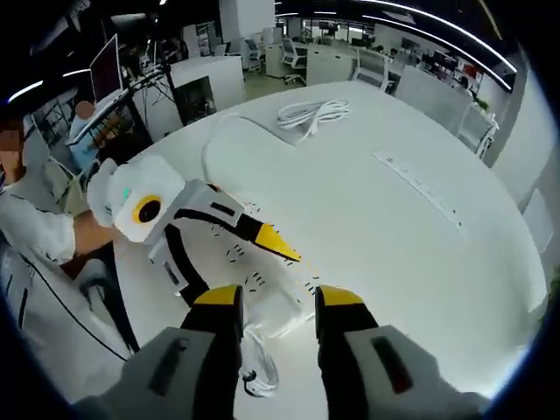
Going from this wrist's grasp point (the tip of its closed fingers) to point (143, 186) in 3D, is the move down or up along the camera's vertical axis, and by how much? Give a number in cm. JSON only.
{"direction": "up", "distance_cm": 7.2}

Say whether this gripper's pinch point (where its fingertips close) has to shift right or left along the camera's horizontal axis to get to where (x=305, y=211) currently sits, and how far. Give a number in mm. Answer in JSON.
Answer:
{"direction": "right", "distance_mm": 31}

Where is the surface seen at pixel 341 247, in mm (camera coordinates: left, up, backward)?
(-89, -54, -249)

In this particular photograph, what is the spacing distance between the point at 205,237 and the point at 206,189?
126 mm

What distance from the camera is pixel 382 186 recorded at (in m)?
0.315

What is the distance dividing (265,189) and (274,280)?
0.164m

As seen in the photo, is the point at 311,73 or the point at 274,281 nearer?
the point at 274,281

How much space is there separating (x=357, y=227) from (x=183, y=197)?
0.790 ft

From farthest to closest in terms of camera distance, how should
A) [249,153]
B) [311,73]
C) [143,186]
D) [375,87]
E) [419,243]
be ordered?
1. [311,73]
2. [375,87]
3. [249,153]
4. [419,243]
5. [143,186]

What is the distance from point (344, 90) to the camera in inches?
25.52

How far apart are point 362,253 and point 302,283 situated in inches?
4.17

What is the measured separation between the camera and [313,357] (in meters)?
0.164

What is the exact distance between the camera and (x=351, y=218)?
0.277m

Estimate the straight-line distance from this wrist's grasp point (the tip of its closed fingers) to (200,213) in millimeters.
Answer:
104

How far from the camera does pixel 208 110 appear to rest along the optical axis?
1851mm

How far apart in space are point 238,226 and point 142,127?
0.881 m

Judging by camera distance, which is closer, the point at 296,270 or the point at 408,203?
the point at 296,270

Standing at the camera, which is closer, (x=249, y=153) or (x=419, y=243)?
(x=419, y=243)

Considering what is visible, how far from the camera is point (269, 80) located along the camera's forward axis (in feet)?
9.624

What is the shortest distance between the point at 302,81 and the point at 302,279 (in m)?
3.550

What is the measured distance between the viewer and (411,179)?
326 mm

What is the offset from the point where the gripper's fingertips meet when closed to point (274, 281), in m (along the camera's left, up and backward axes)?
(0.017, -0.028, -0.075)

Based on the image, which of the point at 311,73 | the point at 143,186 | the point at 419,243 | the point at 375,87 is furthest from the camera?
the point at 311,73

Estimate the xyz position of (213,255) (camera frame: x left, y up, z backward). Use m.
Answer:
(0.091, -0.064, -0.242)

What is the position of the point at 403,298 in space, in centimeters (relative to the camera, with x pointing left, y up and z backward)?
(-17.6, -12.7, -19.4)

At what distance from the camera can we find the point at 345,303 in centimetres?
7.8

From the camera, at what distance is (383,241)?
9.82 inches
